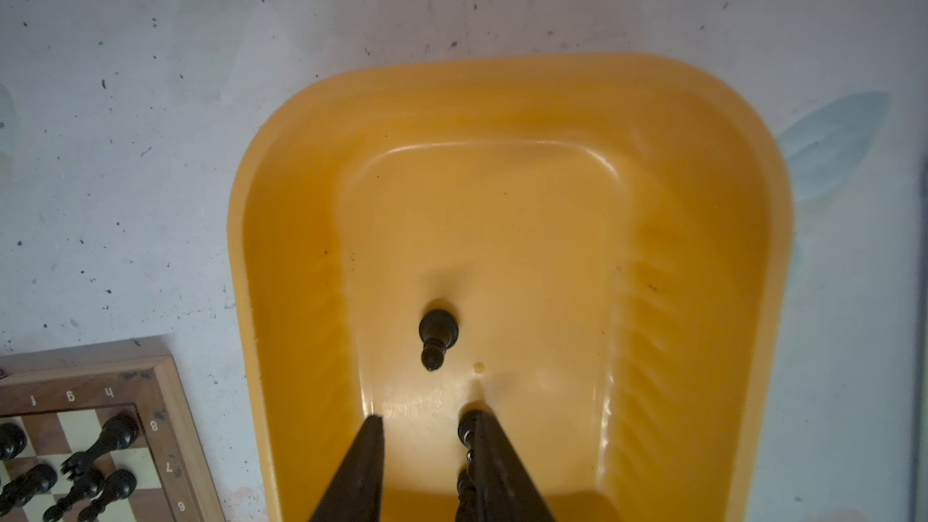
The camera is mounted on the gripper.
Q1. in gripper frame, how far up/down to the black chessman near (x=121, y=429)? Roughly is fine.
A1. Down by 0.08 m.

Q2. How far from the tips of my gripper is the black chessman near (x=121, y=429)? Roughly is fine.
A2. ~0.20 m.

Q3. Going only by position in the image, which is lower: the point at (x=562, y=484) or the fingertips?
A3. The point at (x=562, y=484).

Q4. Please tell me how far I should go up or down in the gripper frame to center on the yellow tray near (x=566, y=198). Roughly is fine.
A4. Up by 0.03 m.

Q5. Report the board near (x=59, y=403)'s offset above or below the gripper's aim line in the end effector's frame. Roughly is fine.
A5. Down by 0.08 m.

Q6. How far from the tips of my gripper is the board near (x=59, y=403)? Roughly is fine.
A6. ~0.24 m.

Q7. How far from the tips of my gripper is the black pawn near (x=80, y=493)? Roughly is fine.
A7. ~0.24 m.

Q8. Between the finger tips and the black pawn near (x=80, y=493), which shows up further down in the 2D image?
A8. The black pawn near (x=80, y=493).

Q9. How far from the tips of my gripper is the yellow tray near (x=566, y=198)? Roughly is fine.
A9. ~0.11 m.

